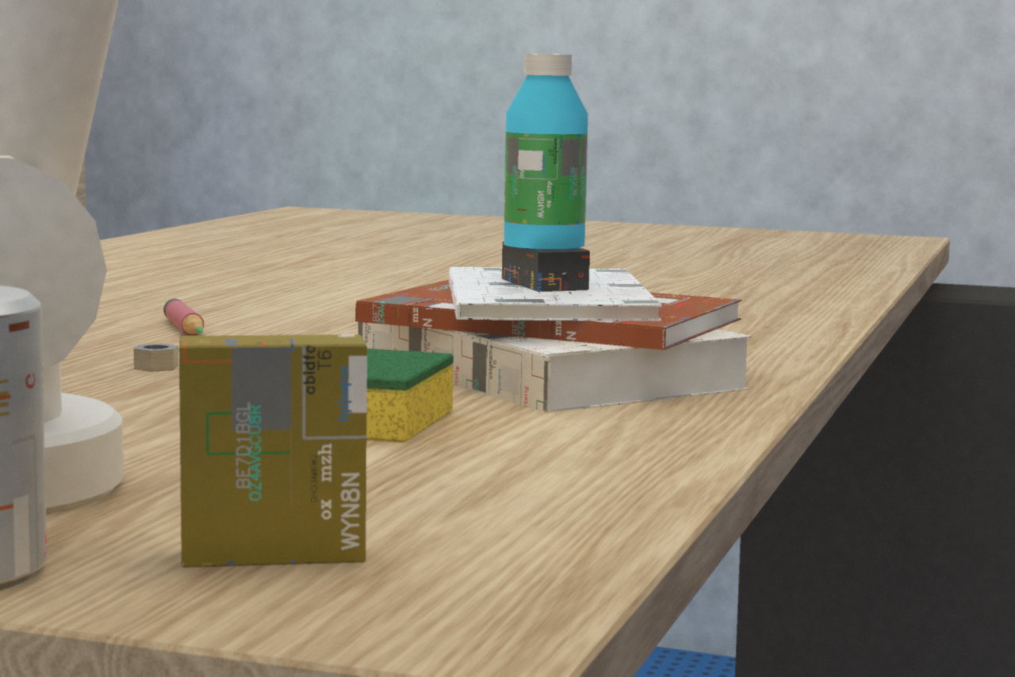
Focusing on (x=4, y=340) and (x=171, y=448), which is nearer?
(x=4, y=340)

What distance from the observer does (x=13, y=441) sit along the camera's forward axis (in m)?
0.683

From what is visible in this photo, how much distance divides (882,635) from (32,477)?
146.7cm

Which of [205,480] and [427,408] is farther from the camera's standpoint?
[427,408]

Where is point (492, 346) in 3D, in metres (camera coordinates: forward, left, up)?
(1.089, 0.009, -0.005)

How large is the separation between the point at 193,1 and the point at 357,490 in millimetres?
3017

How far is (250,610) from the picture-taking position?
0.672 metres

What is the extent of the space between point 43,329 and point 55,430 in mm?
48

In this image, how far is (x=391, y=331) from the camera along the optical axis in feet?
3.903

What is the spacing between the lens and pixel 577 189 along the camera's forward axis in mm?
1147

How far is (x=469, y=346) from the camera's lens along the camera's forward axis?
1.111m

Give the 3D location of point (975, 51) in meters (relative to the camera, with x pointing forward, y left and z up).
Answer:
(3.074, -0.792, 0.486)

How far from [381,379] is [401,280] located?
67.9 centimetres

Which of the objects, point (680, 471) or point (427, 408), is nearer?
point (680, 471)

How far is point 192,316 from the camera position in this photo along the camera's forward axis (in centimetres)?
129.3

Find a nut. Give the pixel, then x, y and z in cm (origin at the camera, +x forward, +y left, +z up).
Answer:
(155, 357), at (115.5, 22.3, -1.2)

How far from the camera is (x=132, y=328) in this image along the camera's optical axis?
52.29 inches

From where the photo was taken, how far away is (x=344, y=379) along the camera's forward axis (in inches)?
28.47
